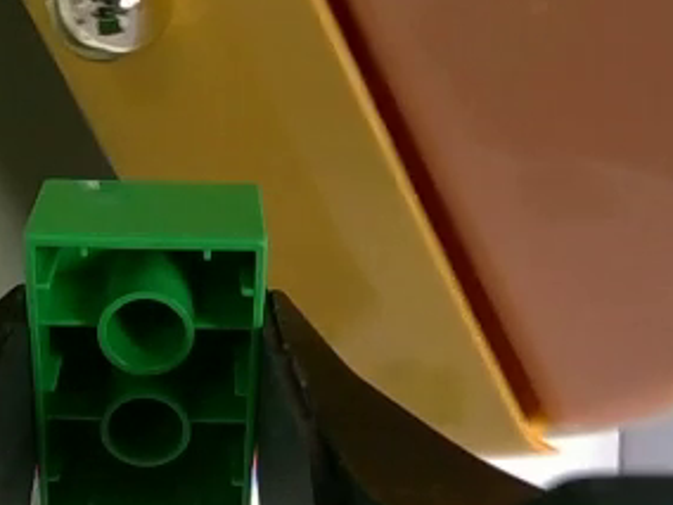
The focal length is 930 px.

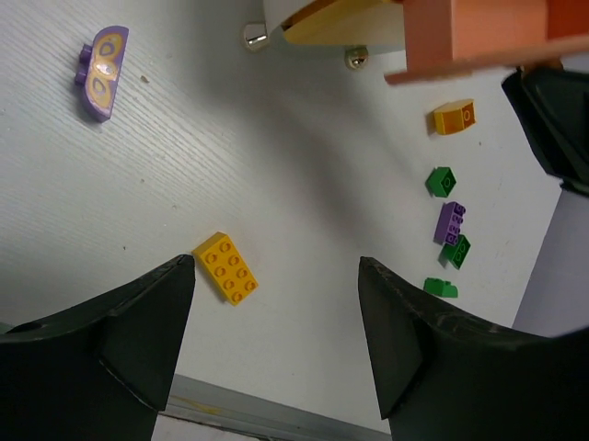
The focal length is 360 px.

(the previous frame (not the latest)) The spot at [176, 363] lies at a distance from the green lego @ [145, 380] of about 0.7 centimeters.
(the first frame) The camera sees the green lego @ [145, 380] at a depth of 12.9 centimeters.
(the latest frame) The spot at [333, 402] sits 47.2 centimeters from the camera.
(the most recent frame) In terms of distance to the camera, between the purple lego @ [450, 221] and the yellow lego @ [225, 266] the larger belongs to the purple lego.
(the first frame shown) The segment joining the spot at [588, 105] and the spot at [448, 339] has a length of 5.3 centimeters.
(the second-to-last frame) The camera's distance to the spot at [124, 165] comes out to 20.0 centimeters.
